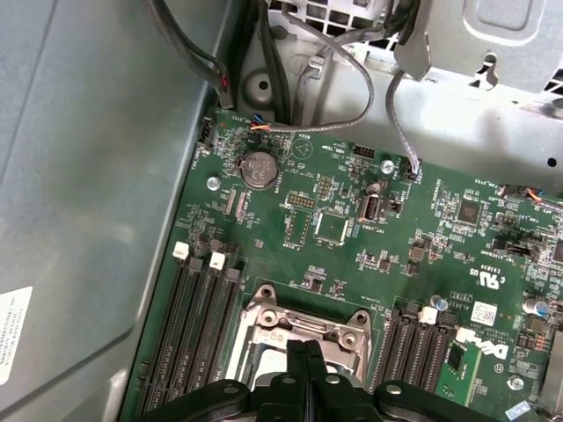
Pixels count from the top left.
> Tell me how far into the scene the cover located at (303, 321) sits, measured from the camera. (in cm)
The range from the camera to the cover located at (303, 321) is 19.2 centimetres.
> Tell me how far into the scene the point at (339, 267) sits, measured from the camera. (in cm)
The range from the camera to the point at (339, 267) is 19.9 centimetres.
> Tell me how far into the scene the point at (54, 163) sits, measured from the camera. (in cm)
The range from the camera to the point at (54, 163) is 9.6 centimetres.
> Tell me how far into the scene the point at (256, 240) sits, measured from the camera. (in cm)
The range from the camera to the point at (256, 240) is 20.1 centimetres.
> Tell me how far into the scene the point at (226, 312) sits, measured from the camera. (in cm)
The range from the camera to the point at (226, 312) is 19.5 centimetres.
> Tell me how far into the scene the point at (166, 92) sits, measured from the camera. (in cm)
The range from the camera to the point at (166, 92) is 15.5 centimetres.
